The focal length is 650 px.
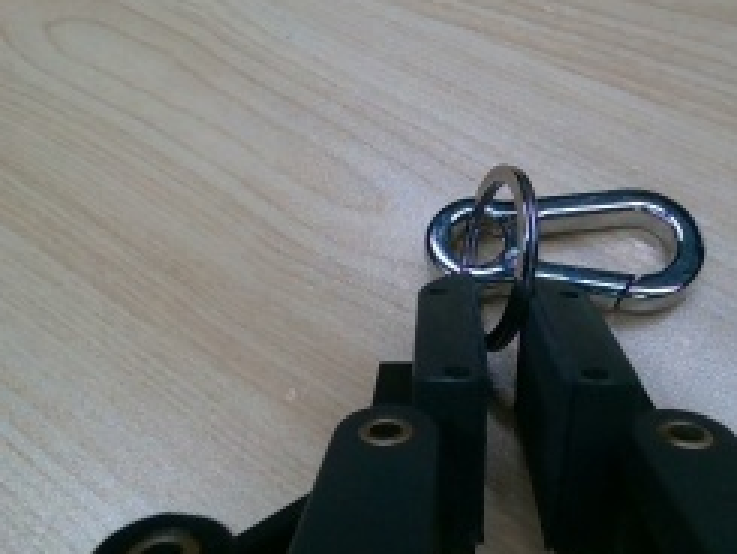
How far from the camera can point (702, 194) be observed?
11.8 cm

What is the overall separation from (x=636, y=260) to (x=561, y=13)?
0.210 feet

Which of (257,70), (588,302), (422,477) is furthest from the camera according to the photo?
(257,70)

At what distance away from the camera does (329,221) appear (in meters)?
0.132

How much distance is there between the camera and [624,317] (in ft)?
0.362

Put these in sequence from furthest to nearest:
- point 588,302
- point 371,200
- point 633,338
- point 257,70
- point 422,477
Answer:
point 257,70
point 371,200
point 633,338
point 588,302
point 422,477

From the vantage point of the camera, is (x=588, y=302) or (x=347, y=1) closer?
(x=588, y=302)

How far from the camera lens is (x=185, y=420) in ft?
0.388

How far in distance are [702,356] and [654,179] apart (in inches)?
1.44

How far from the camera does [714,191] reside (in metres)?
0.118

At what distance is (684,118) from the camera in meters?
0.126

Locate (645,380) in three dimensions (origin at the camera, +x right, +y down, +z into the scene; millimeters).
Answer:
(47, 17, 105)

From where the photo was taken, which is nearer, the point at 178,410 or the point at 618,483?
the point at 618,483

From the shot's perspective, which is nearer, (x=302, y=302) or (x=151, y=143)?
(x=302, y=302)

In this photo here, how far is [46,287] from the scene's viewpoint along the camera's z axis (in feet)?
0.451

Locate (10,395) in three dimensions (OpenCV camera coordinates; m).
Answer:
(-0.066, 0.022, 0.128)

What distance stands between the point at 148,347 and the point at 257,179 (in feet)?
0.132

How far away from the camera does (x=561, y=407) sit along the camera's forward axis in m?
0.074

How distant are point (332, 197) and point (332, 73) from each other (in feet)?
0.108

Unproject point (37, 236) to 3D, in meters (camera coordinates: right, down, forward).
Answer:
(-0.068, -0.008, 0.144)

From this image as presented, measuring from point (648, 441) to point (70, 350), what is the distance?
107 mm

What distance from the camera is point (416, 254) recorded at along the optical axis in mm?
121
